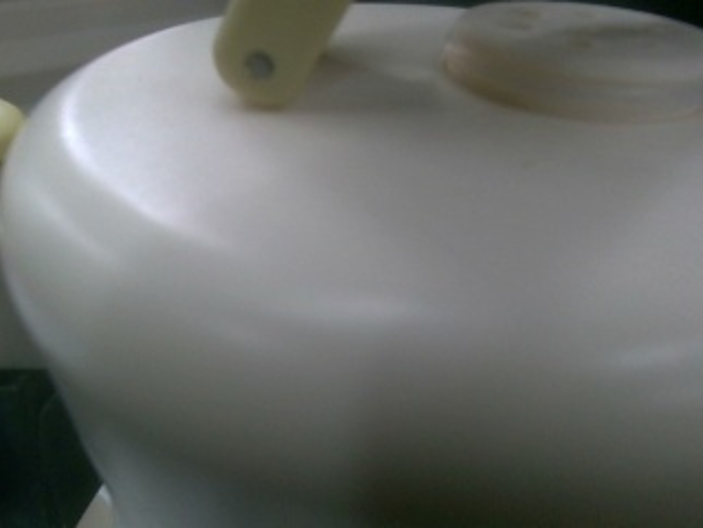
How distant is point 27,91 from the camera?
1.099 metres

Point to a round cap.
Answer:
(587, 56)

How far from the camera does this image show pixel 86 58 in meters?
1.161

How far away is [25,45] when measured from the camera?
3.467 ft

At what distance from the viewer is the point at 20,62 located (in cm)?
106.4

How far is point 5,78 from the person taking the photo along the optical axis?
3.464 ft
